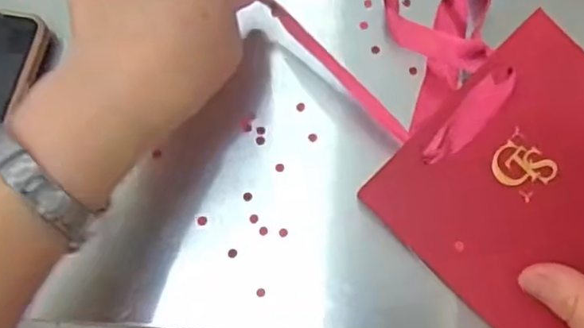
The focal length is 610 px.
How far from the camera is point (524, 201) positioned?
0.302 metres

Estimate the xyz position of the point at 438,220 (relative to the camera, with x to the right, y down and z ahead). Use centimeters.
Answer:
(7.5, 2.8, 30.4)

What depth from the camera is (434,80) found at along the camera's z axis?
1.084 feet

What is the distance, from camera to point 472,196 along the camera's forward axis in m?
0.304

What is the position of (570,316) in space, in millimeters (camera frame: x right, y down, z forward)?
(130, 71, 275)

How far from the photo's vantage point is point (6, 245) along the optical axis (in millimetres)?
259

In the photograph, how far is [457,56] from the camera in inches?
12.83

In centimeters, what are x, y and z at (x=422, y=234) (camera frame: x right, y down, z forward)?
(6.7, 3.6, 30.6)

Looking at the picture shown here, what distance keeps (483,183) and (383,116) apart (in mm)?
62

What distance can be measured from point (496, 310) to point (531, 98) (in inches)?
4.30

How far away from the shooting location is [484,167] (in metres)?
0.305

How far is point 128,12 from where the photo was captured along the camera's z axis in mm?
269

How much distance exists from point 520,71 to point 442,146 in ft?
0.191

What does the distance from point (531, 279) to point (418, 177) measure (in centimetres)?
7.3

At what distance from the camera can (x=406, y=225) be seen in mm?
308

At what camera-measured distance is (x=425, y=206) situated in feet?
1.005

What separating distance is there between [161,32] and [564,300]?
219 millimetres
